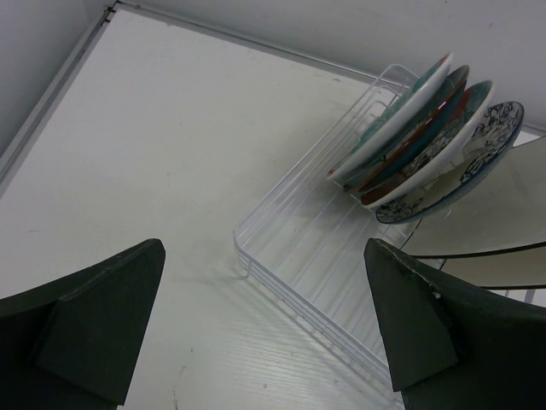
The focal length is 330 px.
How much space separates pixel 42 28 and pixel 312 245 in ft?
1.64

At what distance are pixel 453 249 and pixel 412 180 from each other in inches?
3.57

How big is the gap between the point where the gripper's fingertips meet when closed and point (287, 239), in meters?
0.30

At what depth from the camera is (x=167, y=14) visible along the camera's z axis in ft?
1.91

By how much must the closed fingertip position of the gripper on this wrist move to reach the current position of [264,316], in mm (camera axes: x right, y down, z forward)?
(-7, 109, 245)

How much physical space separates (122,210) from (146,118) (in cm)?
14.8

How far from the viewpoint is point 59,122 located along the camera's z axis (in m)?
0.45

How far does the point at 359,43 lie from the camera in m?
0.61

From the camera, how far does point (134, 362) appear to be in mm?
120

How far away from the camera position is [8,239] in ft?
1.21

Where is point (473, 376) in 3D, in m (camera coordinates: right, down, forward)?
(0.042, 0.035, 0.070)

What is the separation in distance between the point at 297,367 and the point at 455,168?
290mm

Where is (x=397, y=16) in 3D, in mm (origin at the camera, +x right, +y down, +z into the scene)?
(208, -328, 560)

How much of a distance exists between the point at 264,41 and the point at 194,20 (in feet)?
0.43

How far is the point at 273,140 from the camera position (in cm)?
51.2

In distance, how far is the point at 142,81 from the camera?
505 millimetres

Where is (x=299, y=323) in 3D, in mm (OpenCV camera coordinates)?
(30, 136, 400)

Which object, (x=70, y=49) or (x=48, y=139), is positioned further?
(x=70, y=49)

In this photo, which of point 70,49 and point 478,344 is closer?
point 478,344

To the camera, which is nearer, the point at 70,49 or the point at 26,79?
the point at 26,79

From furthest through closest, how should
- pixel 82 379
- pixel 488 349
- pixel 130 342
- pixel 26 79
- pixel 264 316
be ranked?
pixel 26 79 → pixel 264 316 → pixel 130 342 → pixel 82 379 → pixel 488 349

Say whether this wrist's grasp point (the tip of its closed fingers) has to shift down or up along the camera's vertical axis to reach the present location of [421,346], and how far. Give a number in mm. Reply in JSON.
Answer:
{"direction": "down", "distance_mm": 22}

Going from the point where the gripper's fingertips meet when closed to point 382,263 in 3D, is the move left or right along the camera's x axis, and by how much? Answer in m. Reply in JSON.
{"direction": "right", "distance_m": 0.046}

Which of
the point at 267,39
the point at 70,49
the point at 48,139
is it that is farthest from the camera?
the point at 267,39

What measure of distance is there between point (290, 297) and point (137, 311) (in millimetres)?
302

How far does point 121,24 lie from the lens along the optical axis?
54.9 cm

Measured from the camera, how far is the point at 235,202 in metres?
0.45
